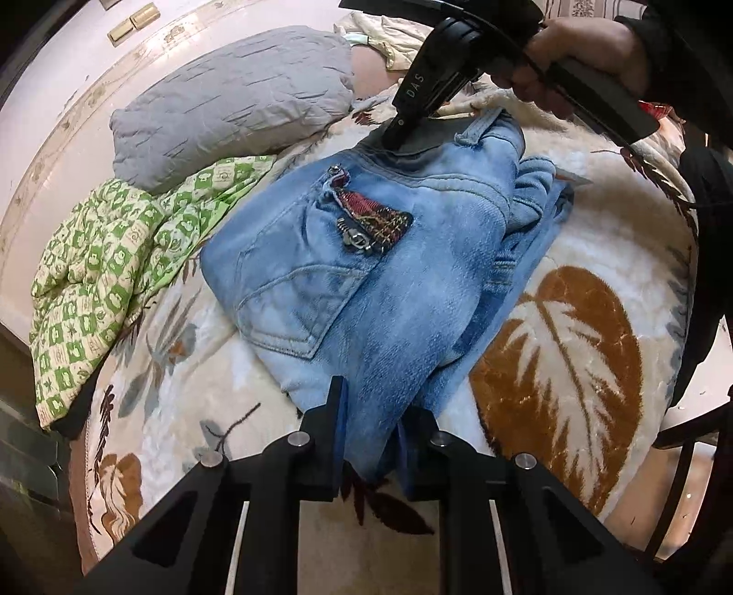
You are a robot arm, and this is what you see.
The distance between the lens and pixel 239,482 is 6.1 cm.
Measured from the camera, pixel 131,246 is 31.6 cm away.
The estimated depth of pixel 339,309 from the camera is 12.2 cm.
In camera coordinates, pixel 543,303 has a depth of 13.3 cm.
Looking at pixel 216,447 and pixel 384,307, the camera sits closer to pixel 384,307.
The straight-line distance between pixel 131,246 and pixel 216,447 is 36.5 cm.
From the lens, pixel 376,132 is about 22.1 cm away.
